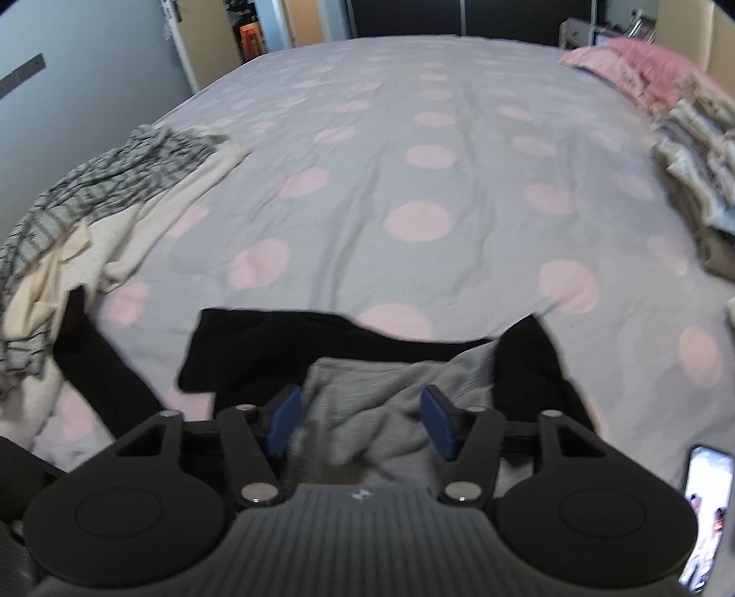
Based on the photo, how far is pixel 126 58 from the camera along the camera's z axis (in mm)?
1113

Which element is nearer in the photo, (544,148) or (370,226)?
(370,226)

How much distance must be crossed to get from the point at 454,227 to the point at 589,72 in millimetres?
1029

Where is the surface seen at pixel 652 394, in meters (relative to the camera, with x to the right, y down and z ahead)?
(0.246, 0.080, 0.216)

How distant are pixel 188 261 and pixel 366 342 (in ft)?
0.83

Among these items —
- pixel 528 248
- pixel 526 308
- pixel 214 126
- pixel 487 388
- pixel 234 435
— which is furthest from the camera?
pixel 214 126

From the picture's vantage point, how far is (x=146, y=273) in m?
0.38

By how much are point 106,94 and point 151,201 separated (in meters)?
1.42

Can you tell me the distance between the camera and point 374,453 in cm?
18.3

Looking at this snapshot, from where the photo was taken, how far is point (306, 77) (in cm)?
82.3

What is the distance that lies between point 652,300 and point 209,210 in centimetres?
55.2

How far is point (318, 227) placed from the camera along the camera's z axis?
0.38 meters

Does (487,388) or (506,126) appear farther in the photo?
(506,126)

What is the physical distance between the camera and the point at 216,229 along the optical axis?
406mm

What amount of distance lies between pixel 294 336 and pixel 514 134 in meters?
0.48

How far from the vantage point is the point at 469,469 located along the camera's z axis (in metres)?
0.06

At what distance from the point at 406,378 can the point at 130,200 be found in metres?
0.47

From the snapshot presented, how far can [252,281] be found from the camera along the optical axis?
33.8 cm

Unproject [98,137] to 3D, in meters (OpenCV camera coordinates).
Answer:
(-1.276, -0.785, 1.154)

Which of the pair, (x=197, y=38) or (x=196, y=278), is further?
(x=197, y=38)

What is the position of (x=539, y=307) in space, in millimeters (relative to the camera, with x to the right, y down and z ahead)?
(154, 7, 285)

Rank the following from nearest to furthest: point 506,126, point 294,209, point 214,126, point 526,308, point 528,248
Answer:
point 526,308, point 528,248, point 294,209, point 506,126, point 214,126

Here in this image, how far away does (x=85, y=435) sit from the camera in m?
0.25
